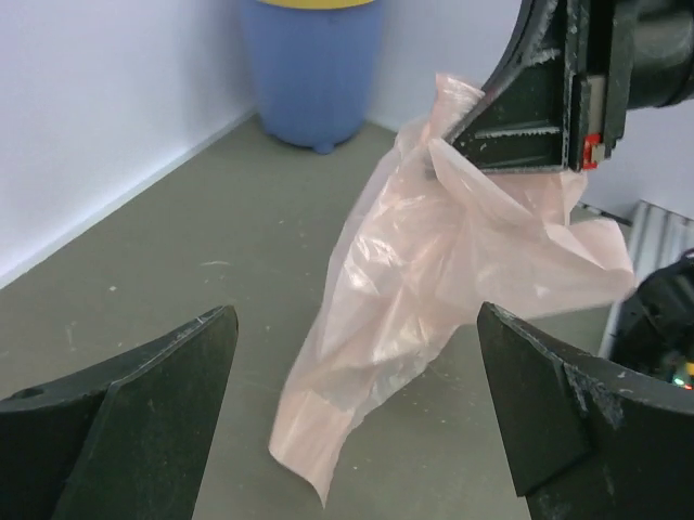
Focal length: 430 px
### What's the camera depth reading for the surface at 378,102?
(a) 179.0 cm
(b) 84.7 cm
b

### From this vantage point, how far off is the surface at 662,79?
(a) 30.3 cm
(b) 21.5 cm
(c) 42.8 cm
b

### how much further back is the surface at 128,161 compared to the surface at 579,68
(a) 155.1 cm
(b) 46.6 cm
(c) 85.0 cm
b

### Estimate depth: the surface at 403,412.
(a) 48.3 cm
(b) 104.6 cm
a

### camera to the surface at 195,167 distance pls
(a) 25.8 cm
(b) 15.3 cm
(c) 73.1 cm
(d) 43.4 cm
c

### How much distance separates the camera from the surface at 308,195?
(a) 70.0 cm
(b) 146.2 cm
a

